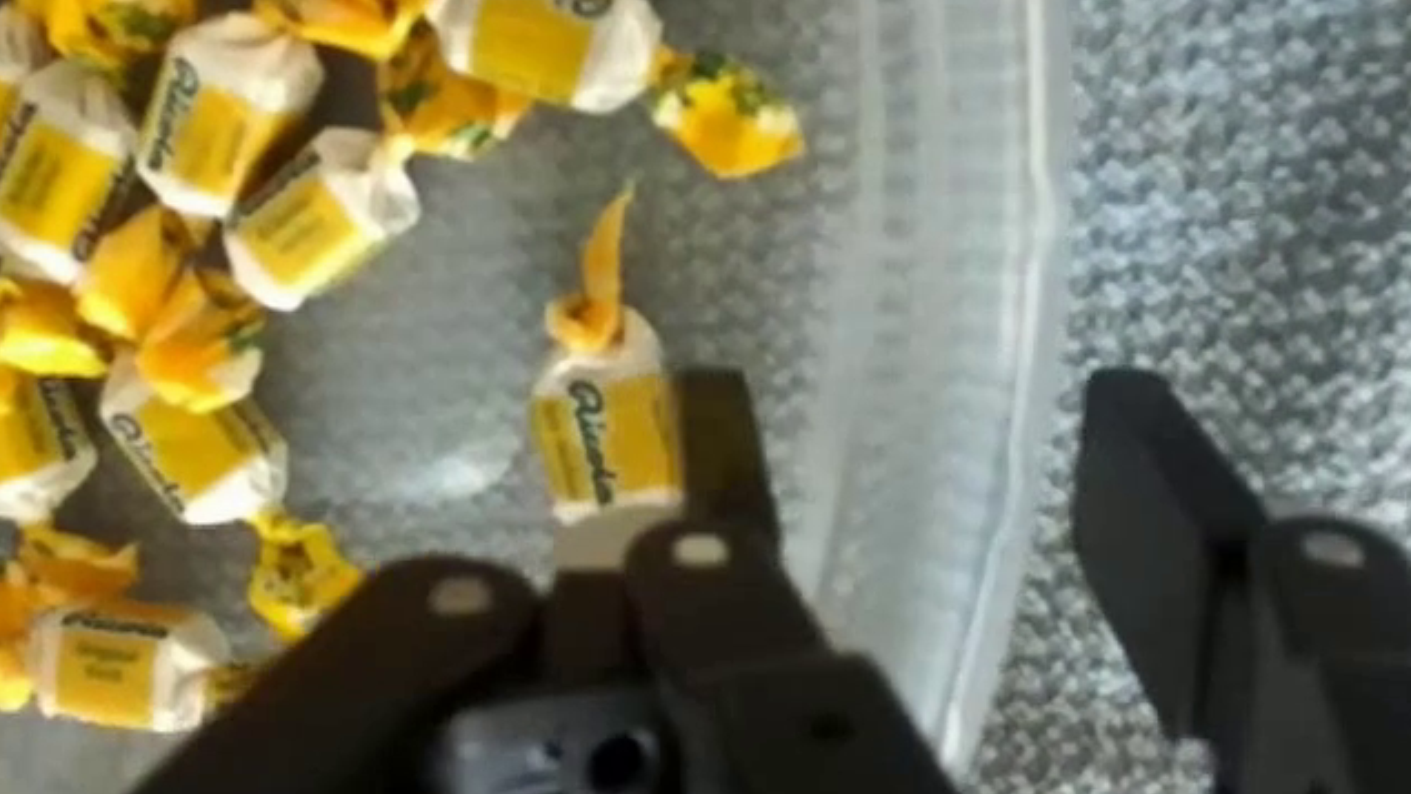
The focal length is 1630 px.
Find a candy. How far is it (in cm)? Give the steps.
Location: (201, 105)
Edges: (172, 206), (268, 28)
Size in the image = sqrt((268 - 172)**2 + (206 - 28)**2) = 202 px
Actual size ~ 2.3 cm
Depth = focal length * actual size / size in the image = 1630 * 2.3 / 202 = 18.6 cm
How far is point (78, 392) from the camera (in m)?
0.21
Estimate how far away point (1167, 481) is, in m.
0.15
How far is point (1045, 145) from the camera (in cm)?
18.0
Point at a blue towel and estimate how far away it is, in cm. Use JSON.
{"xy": [1272, 263], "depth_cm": 18.0}
